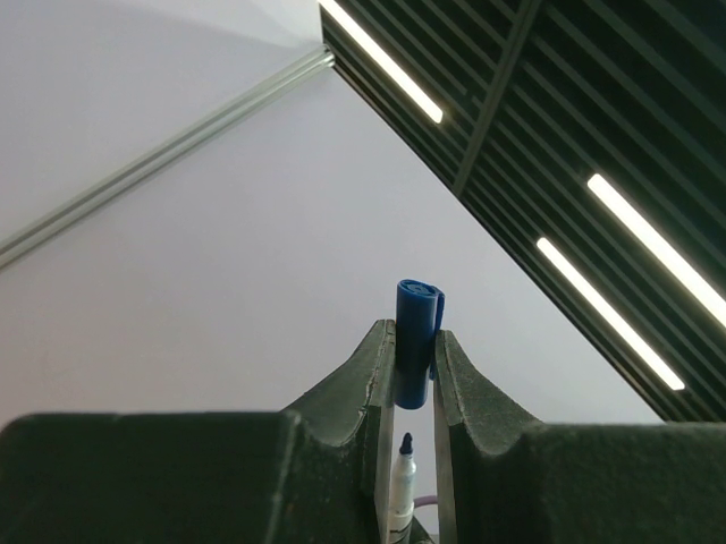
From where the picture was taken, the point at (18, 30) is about 2 feet away.
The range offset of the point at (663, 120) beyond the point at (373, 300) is 2 feet.
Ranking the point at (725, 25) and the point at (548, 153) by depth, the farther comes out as the point at (548, 153).
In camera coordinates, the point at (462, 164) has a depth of 9 feet.
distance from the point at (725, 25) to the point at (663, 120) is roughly 1 foot
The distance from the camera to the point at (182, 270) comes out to 3 feet.
